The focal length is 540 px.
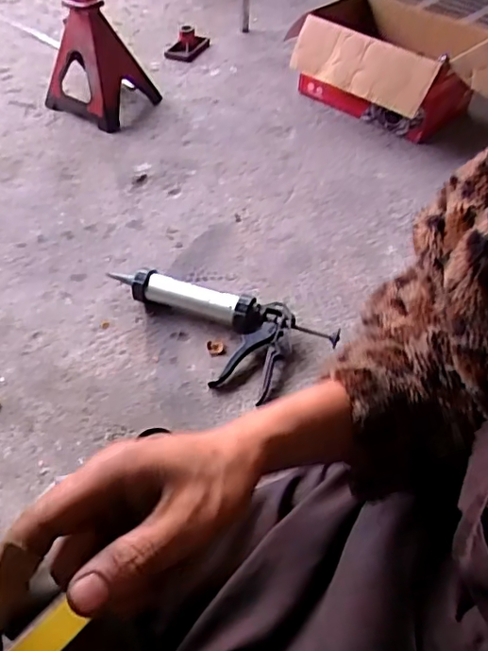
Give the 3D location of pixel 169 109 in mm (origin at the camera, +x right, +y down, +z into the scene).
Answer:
(-211, -611, 1551)

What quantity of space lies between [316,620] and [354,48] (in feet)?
4.477

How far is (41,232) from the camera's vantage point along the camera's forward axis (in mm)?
1243

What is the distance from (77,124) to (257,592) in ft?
4.670

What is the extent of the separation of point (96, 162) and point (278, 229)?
538mm

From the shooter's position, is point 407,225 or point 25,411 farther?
point 407,225

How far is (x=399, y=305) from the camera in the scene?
0.408m

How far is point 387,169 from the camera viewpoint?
137.9cm

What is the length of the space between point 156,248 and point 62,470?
53.9 cm

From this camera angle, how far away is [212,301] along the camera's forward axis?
1023 millimetres

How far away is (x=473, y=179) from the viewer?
1.048 ft

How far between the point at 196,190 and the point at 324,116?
454mm

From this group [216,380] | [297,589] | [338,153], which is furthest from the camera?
[338,153]

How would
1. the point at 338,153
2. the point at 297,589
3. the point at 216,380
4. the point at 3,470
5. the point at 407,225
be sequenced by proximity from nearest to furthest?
the point at 297,589 < the point at 3,470 < the point at 216,380 < the point at 407,225 < the point at 338,153

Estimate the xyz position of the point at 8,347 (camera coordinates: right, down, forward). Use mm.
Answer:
(-449, 42, 1029)

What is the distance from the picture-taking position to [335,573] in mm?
442

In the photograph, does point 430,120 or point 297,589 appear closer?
point 297,589

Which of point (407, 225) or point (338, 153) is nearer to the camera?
point (407, 225)

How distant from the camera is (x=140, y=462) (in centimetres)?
26.1

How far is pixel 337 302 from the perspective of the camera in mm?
1087

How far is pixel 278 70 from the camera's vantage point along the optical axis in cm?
171.8

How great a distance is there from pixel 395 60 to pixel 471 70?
0.177m

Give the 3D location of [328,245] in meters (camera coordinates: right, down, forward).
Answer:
(0.188, -0.177, 1.208)
